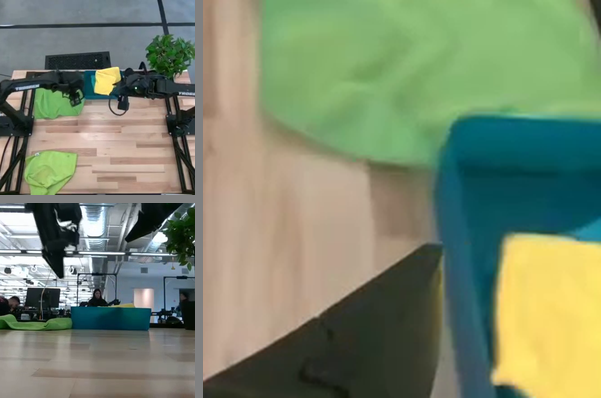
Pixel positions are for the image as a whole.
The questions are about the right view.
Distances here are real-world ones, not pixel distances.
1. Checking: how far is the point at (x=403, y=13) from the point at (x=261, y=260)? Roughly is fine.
224 mm
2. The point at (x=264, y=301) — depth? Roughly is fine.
349 mm
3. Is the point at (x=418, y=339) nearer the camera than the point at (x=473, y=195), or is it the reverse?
the point at (x=418, y=339)
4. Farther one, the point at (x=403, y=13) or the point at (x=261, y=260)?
the point at (x=403, y=13)
